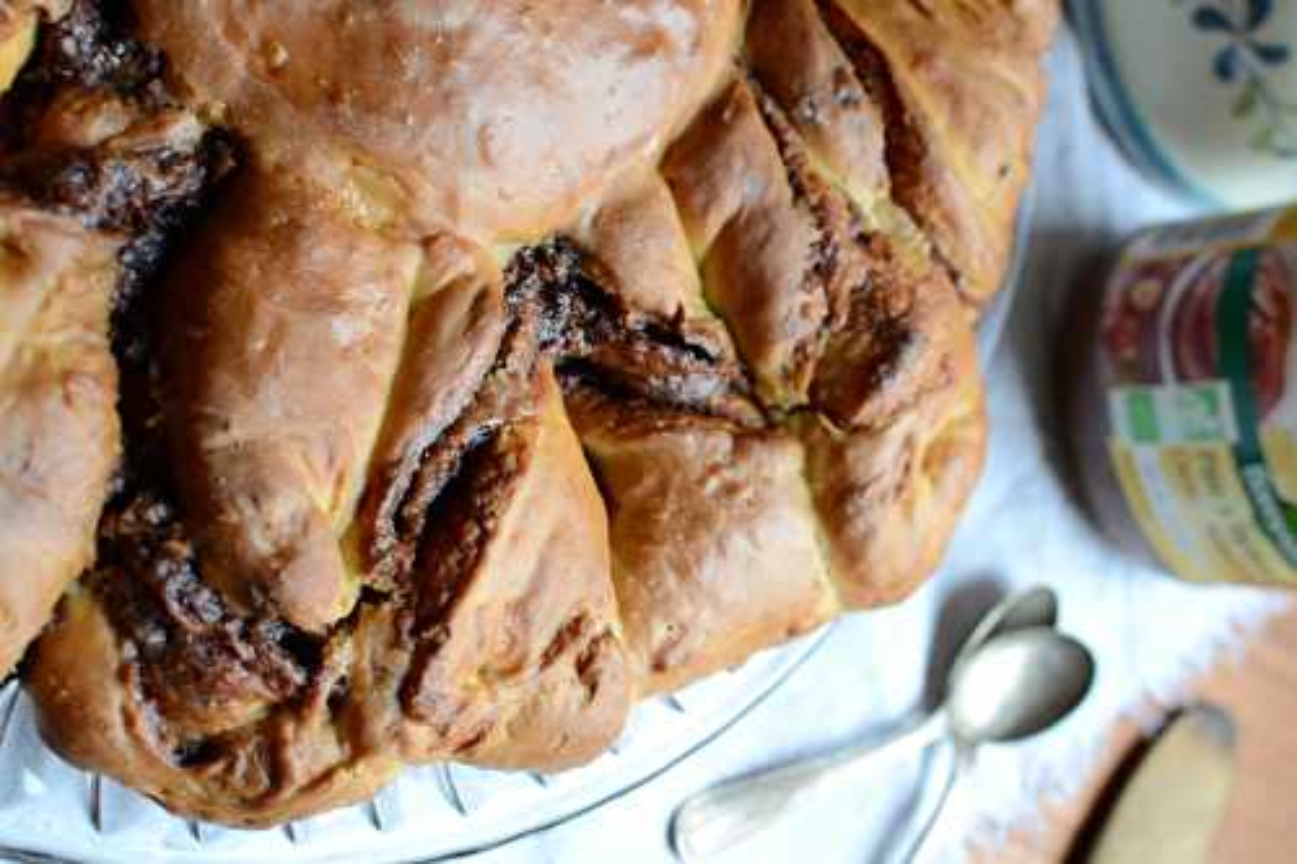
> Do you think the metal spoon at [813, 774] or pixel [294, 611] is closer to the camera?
pixel [294, 611]
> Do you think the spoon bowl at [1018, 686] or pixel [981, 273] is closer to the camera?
pixel [981, 273]
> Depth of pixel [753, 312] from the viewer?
~48.2 cm
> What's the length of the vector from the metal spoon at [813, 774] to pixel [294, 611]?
~25.1 cm
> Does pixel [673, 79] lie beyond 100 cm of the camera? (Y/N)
N
